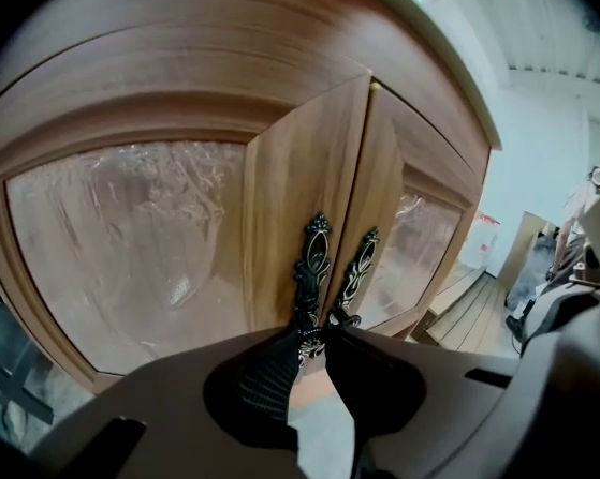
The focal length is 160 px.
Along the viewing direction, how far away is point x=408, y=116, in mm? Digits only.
89
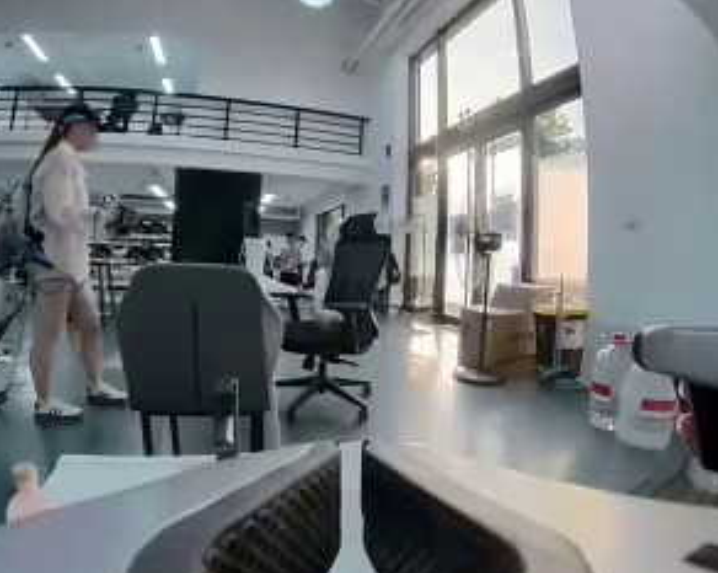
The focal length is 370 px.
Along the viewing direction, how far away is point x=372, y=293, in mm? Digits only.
2044
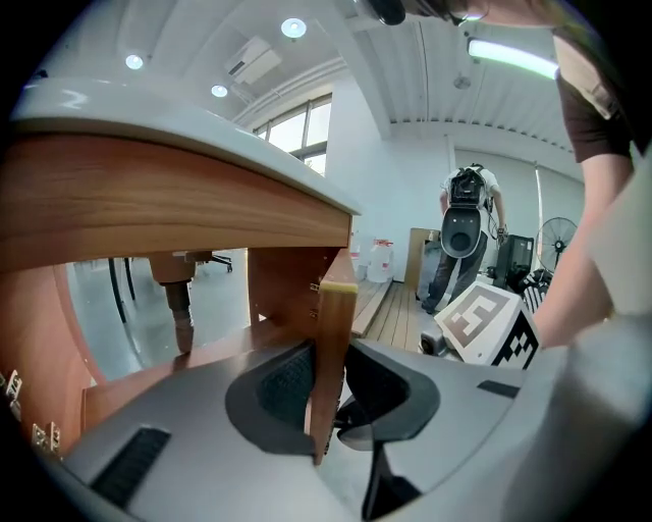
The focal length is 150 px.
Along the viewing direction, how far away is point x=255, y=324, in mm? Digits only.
425
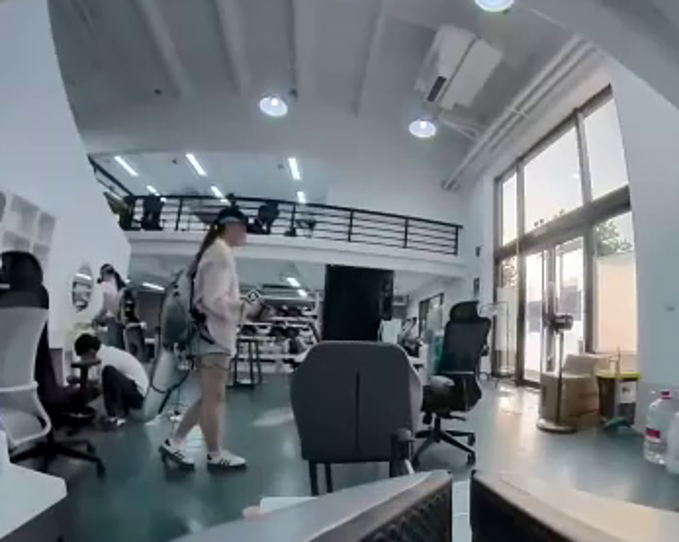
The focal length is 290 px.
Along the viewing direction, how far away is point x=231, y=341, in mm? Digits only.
1803
